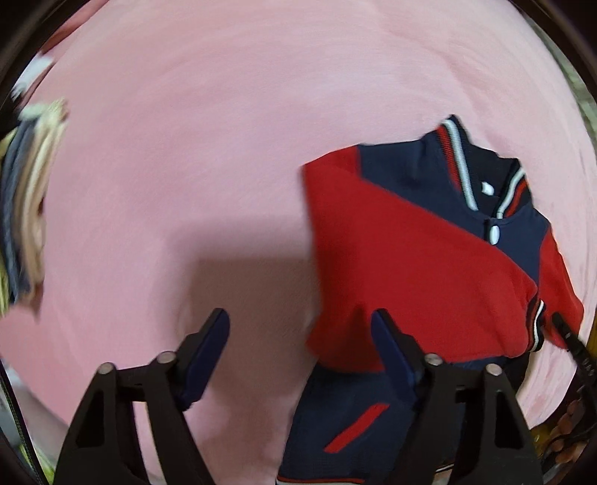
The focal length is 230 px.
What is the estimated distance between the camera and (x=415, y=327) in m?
0.144

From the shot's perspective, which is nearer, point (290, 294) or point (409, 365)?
point (409, 365)

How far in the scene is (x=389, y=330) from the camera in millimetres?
88

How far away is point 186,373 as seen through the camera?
63mm

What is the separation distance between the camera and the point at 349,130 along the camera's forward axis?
14.1 cm

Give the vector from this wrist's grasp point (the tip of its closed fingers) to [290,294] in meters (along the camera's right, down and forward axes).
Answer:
(-0.005, -0.008, 0.020)

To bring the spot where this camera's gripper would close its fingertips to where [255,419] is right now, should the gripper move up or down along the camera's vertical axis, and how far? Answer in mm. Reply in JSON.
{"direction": "down", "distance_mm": 103}

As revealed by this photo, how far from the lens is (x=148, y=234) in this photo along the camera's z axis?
146mm

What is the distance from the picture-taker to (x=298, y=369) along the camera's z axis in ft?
0.504

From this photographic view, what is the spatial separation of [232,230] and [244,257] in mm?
20

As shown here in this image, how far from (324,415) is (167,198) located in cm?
20.3

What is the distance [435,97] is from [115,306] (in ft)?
1.082

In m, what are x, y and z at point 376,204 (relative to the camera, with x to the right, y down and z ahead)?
(0.053, -0.034, 0.150)

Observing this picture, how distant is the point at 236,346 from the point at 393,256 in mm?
125

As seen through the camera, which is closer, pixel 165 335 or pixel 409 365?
pixel 409 365

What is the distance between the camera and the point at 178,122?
5.51 inches

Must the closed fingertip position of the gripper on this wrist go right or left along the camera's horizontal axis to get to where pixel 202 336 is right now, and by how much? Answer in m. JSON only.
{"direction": "left", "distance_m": 0.037}

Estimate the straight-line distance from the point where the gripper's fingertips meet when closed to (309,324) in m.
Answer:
0.027

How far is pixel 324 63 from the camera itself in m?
0.138

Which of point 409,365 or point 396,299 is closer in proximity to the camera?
point 409,365

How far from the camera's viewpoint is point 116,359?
14.9 centimetres

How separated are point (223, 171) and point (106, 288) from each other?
0.144 metres

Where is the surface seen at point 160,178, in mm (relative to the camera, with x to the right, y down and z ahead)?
(-102, -56, 142)

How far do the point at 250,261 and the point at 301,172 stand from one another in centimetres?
6.7

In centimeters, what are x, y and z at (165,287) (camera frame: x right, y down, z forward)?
(-9.7, 2.4, 14.8)
